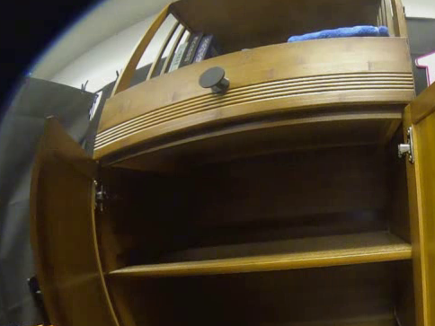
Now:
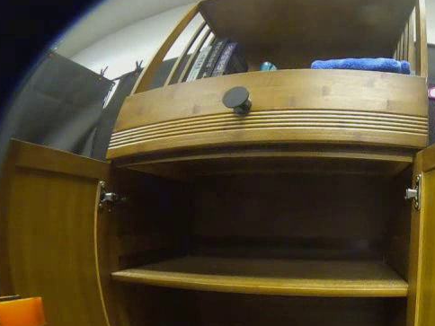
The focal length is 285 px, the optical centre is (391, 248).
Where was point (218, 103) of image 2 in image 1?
[196, 87]
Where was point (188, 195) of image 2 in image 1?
[182, 187]
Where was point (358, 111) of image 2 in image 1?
[338, 75]
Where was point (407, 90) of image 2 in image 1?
[388, 50]
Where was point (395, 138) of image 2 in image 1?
[380, 96]
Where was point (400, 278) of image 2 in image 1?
[403, 242]
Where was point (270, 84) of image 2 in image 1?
[247, 62]
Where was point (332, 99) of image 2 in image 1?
[310, 66]
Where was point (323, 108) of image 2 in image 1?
[302, 76]
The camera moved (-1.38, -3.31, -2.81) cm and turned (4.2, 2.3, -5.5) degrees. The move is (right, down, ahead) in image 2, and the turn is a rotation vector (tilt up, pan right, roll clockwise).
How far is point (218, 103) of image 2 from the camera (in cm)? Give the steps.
Match in image 1: (196, 87)
Lens distortion: too large to triangulate
Depth ≈ 33.9 cm
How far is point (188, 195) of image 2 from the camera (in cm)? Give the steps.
Match in image 1: (182, 187)
Lens distortion: too large to triangulate
Depth ≈ 63.3 cm
